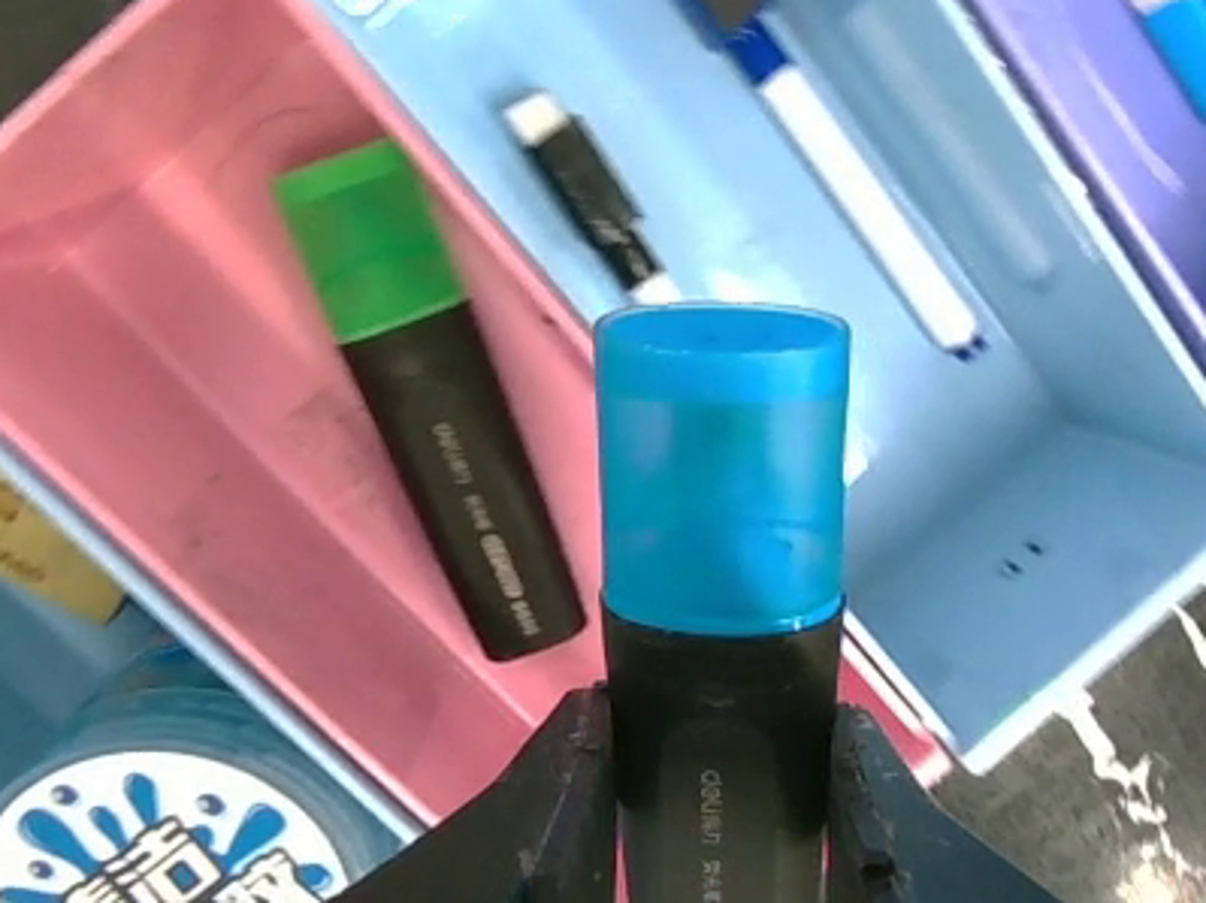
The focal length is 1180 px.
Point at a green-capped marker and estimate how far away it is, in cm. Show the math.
Location: (424, 397)
Edge pixels: (335, 158), (548, 648)
Size in the image = √((548 - 335)² + (648 - 158)²) = 534 px
Physical size ≈ 10.4 cm
Distance = focal length × physical size / size in the image = 1180 × 10.4 / 534 = 23.0 cm
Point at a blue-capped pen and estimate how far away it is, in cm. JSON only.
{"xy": [1180, 4], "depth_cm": 24.1}
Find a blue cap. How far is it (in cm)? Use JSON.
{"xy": [720, 469], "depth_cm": 11.4}
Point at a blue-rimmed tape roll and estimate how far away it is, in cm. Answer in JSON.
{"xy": [152, 832], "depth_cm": 18.5}
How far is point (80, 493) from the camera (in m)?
0.169
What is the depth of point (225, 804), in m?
0.185
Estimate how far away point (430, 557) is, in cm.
25.3
